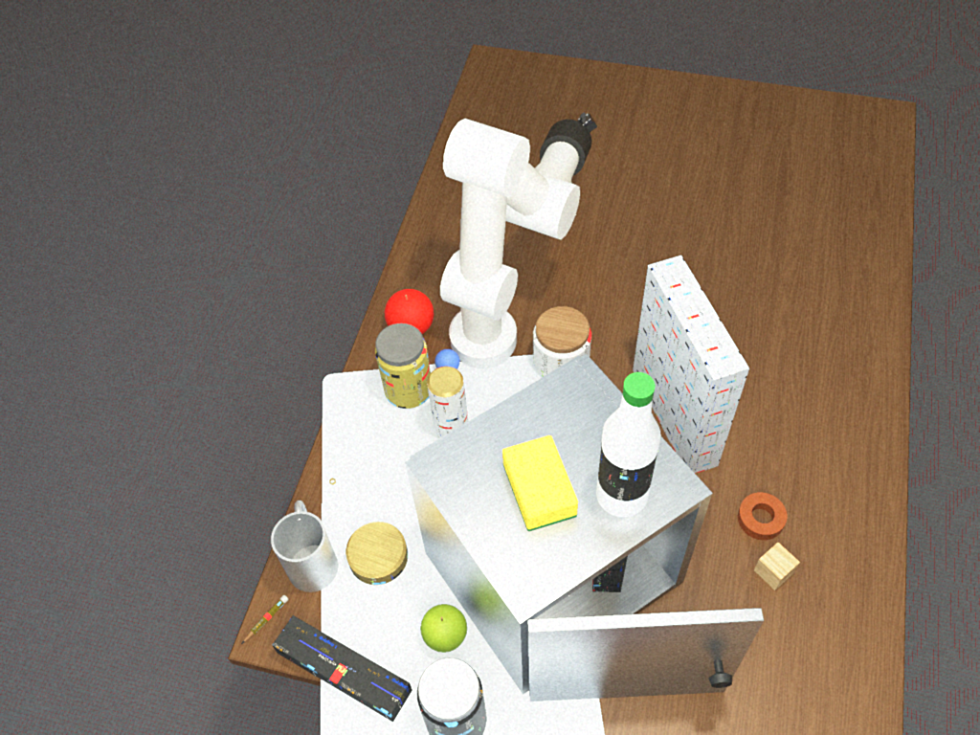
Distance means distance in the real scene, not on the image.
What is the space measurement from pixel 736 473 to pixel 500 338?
16.43 inches

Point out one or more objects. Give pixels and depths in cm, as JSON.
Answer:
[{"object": "pencil", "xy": [266, 617], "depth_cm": 135.8}, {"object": "jar", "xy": [560, 338], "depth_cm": 149.4}]

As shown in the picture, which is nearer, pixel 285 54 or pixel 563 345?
pixel 563 345

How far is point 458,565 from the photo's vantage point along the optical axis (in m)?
1.217

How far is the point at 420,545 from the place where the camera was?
4.644ft

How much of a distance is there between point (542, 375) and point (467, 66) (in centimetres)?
77.0

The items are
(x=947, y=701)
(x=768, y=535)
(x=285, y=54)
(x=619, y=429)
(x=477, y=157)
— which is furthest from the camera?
(x=285, y=54)

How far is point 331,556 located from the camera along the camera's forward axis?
4.447 feet

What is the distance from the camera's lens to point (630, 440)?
100.6 cm

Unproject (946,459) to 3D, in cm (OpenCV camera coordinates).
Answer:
(103.6, 20.9, 224.4)

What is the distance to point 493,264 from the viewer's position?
1.429m

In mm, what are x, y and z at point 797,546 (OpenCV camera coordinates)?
(434, 253, 1396)

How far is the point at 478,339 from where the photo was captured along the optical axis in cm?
155.5

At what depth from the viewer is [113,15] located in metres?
3.277

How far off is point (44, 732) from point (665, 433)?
4.602 feet

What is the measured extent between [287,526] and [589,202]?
2.655 feet

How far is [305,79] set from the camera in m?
3.059

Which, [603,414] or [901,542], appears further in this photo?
[901,542]
